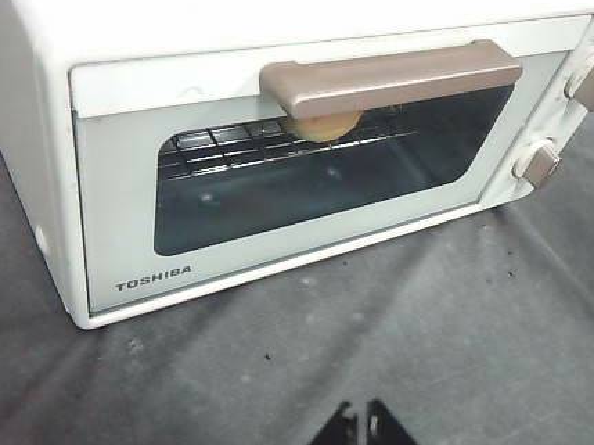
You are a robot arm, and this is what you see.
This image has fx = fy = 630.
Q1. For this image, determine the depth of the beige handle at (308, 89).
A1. 0.263 meters

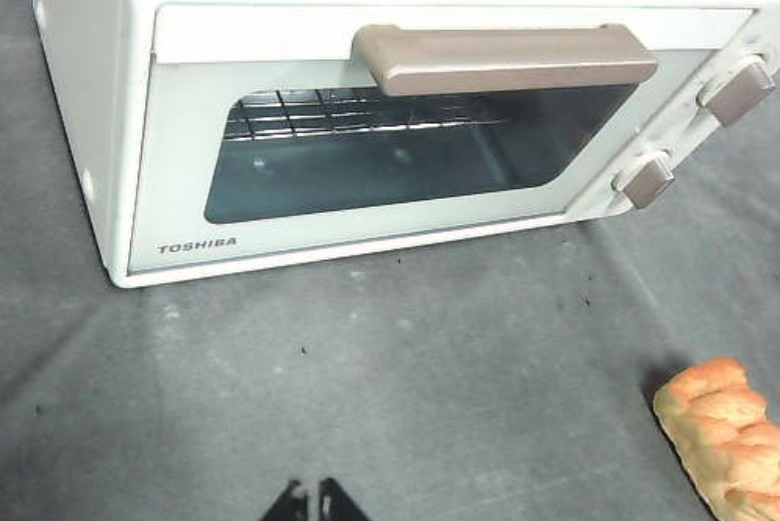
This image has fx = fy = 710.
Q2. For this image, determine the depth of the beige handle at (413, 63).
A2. 0.259 meters

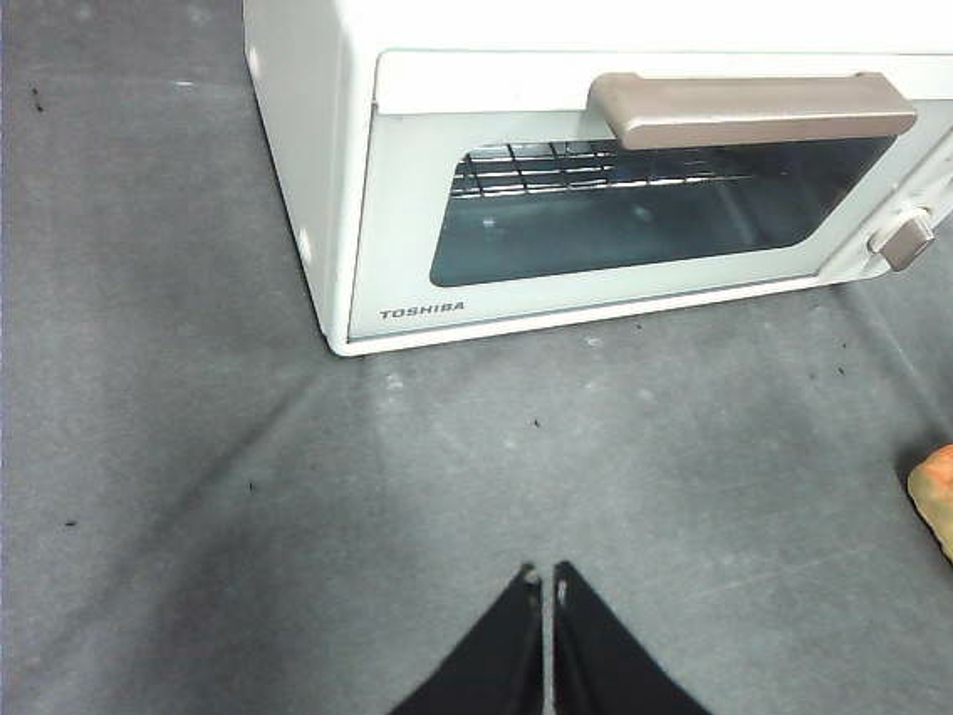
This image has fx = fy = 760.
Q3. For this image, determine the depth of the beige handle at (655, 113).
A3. 0.259 meters

